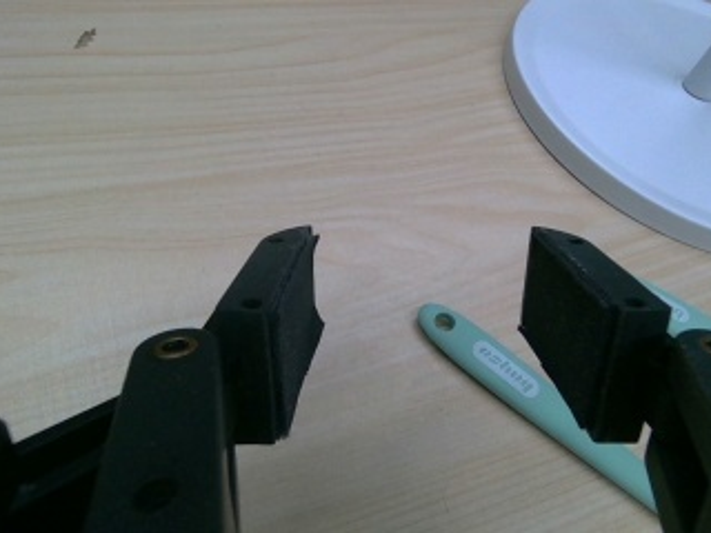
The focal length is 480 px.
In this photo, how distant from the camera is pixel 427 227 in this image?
7.34 inches

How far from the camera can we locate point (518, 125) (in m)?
0.226

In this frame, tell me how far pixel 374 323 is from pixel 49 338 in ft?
0.322

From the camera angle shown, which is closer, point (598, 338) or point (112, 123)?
point (598, 338)

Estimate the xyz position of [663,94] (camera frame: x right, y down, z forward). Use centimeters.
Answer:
(15.9, -8.9, 23.6)

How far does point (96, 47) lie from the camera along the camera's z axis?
22.3 centimetres

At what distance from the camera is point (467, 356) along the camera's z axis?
0.501 ft

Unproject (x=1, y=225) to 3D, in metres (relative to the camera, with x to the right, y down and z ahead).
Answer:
(-0.118, -0.014, 0.169)

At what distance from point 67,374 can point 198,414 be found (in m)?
0.106

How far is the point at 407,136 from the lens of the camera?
0.212 m

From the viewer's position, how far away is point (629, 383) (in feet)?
0.255

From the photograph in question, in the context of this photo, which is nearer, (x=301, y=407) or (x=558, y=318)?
(x=558, y=318)

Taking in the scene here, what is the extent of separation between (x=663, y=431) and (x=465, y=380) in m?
0.085

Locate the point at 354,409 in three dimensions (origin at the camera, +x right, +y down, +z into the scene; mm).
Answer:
(0, 43, 146)

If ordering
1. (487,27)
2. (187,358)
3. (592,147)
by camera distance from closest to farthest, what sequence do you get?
(187,358)
(592,147)
(487,27)

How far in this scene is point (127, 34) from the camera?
9.08 inches

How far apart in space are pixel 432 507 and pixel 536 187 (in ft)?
0.450

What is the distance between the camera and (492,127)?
223 mm

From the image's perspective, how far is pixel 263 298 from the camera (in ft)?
0.263

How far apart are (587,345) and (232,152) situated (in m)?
0.158

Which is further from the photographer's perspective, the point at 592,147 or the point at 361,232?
the point at 592,147

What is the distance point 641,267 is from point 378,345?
115mm

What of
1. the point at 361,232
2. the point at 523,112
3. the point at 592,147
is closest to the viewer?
the point at 361,232
